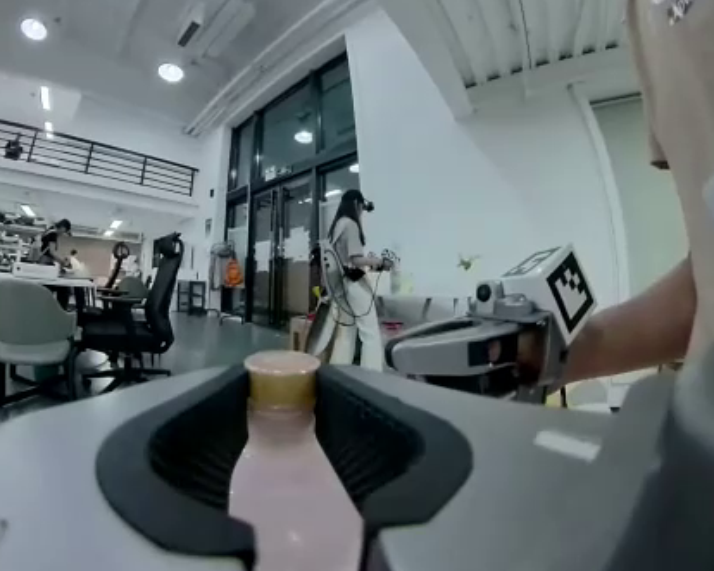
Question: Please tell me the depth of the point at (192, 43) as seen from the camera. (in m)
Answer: 2.95 m.

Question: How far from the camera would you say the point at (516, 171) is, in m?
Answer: 2.19 m.

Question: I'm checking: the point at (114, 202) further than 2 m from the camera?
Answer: Yep.

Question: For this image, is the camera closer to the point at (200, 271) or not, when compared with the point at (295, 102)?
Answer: Nope.

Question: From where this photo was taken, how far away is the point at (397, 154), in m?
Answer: 2.77 m.

